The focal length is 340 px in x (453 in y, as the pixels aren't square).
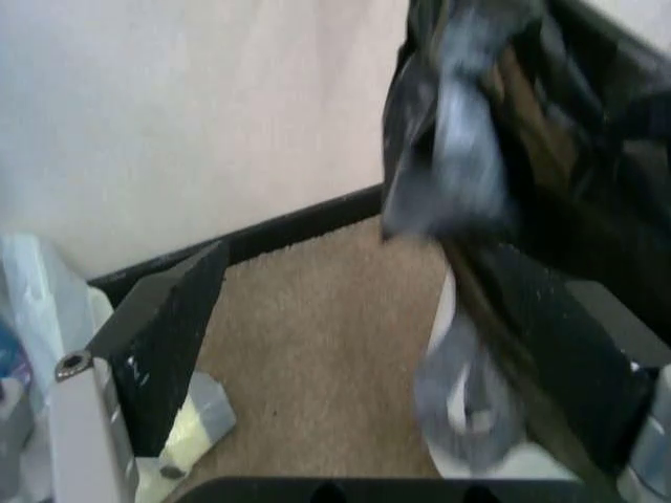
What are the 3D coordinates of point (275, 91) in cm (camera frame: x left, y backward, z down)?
(7.7, -44.8, -16.0)

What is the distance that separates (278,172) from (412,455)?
0.350m

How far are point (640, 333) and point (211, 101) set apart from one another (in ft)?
1.431

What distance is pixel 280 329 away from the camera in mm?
516

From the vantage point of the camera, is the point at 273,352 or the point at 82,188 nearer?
the point at 82,188

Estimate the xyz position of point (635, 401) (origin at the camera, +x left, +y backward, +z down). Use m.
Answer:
(-0.065, -0.073, 0.024)

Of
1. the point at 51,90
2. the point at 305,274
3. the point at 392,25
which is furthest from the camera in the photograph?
the point at 305,274

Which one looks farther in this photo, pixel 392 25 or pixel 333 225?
pixel 333 225

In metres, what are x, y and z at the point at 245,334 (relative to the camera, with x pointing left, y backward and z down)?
(0.131, -0.507, 0.092)

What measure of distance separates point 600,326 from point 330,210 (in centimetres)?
53.3

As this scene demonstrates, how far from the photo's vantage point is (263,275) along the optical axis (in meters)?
0.567

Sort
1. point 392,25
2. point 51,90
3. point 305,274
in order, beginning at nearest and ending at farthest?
point 51,90 < point 392,25 < point 305,274

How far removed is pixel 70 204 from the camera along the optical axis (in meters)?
0.415

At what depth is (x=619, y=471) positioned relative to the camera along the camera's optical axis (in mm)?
77

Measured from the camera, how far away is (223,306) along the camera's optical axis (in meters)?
0.529

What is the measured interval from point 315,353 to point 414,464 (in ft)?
0.569

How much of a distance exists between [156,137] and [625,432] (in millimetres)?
463

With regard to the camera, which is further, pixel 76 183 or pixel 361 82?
pixel 361 82

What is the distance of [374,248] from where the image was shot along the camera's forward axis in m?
0.610

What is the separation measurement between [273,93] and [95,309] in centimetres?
28.9

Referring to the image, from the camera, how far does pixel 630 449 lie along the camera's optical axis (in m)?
0.076

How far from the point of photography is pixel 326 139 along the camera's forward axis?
20.71 inches

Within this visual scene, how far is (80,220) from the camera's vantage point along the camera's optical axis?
430 mm
